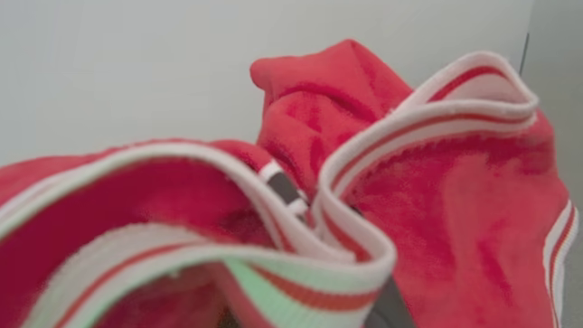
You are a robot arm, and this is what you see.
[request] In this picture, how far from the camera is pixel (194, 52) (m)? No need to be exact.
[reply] 0.47 meters or so.
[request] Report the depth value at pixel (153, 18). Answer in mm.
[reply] About 430 millimeters from the camera.
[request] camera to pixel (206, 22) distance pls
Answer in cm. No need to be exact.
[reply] I'd estimate 45 centimeters.
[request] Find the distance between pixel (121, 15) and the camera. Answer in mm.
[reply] It's about 416 millimeters away.
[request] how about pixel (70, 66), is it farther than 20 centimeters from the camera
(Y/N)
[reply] Y
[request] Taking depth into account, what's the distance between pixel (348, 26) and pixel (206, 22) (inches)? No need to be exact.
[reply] Around 7 inches.
